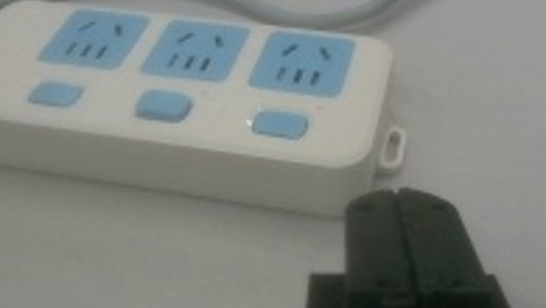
Operator: Report the depth difference of the point at (93, 306) with respect to the point at (446, 284). (in meters)
Robot: 0.127 m
Operator: How far are the point at (93, 306) and the point at (407, 306) from each other (meters)?
Robot: 0.152 m
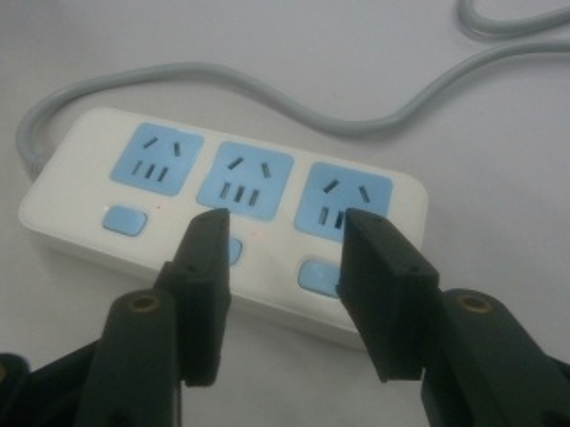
Operator: How far are the point at (79, 335) and the point at (75, 118) from each other (meters)?
Robot: 0.128 m
